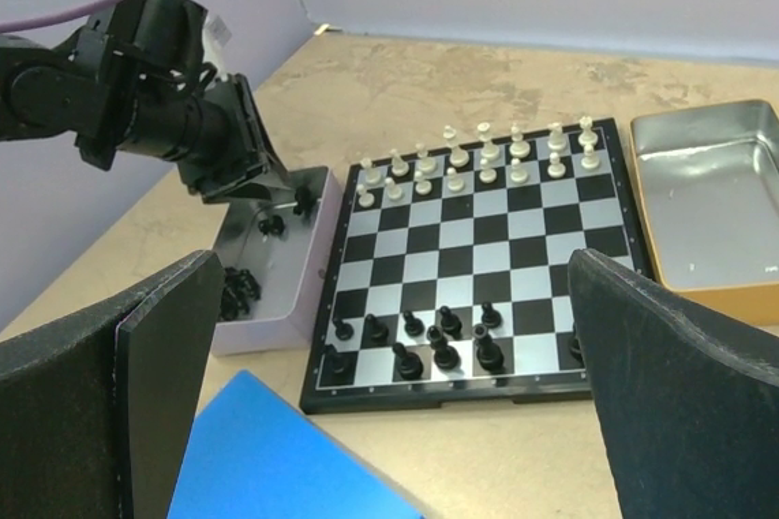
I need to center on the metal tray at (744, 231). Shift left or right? right
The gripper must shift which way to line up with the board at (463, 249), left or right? right
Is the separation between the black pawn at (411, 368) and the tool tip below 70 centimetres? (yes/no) yes
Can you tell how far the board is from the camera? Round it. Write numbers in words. fifty-three centimetres
